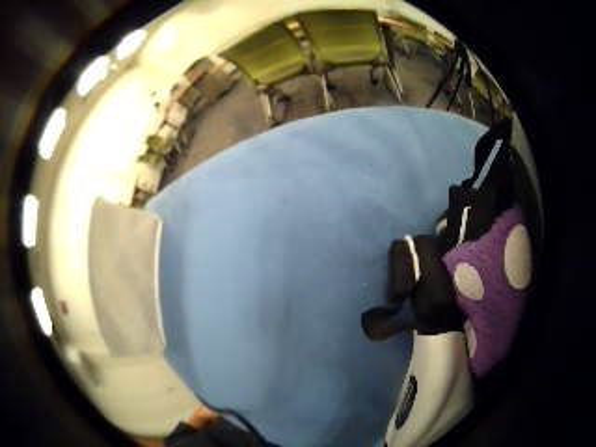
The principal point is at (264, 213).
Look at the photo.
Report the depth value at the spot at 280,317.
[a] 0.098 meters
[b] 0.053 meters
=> a
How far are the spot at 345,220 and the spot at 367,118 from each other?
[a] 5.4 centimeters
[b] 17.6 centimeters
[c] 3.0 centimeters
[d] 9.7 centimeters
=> d
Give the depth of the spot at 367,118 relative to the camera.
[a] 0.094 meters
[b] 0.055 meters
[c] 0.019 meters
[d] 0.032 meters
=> a
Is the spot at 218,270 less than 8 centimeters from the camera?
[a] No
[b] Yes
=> a
